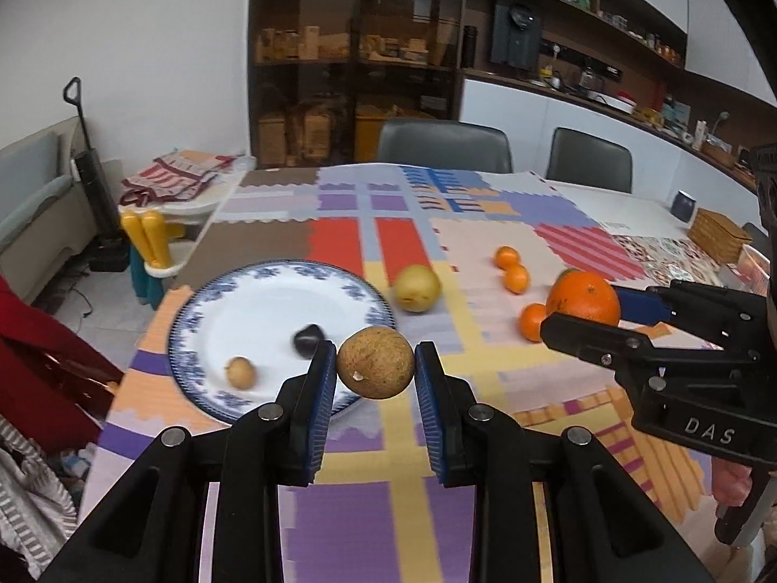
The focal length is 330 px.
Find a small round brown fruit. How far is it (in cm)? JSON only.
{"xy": [375, 368], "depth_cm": 10.9}
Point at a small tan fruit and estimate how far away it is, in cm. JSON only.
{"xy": [240, 371], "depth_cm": 23.3}
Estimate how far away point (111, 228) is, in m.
1.433
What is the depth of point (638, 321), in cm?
13.6
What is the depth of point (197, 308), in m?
0.302
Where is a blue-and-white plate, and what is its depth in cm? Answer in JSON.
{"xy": [266, 300], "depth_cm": 33.3}
